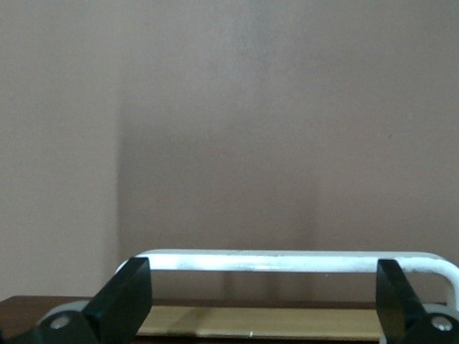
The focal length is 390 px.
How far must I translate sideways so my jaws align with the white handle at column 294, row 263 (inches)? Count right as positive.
0.5
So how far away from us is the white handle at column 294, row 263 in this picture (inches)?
6.8
